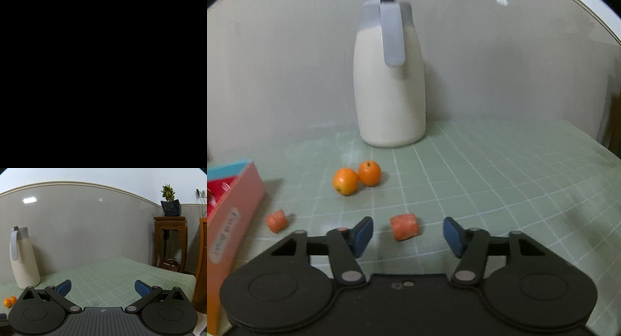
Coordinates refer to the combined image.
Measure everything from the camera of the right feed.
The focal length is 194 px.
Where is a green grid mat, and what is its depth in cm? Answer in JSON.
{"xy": [491, 181], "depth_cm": 24.0}
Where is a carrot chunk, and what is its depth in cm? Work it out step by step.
Pixel: (405, 226)
Edge pixels: (392, 230), (418, 223)
Apparent size = √((418 − 392)² + (230 − 223)²) = 27 px
Physical size ≈ 2.4 cm
Distance from the camera = focal length × physical size ÷ apparent size = 194 × 2.4 ÷ 27 = 17.2 cm
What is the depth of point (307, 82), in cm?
36.8
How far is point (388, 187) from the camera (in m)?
0.24
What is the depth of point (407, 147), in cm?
33.2
